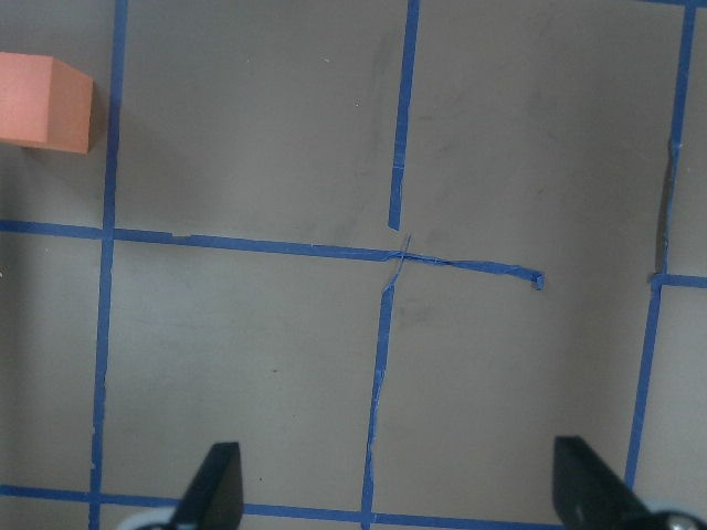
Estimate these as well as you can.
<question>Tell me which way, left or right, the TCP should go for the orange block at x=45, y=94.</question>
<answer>Left.</answer>
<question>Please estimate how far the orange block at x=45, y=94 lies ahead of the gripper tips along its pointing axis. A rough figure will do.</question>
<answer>Around 23cm.</answer>
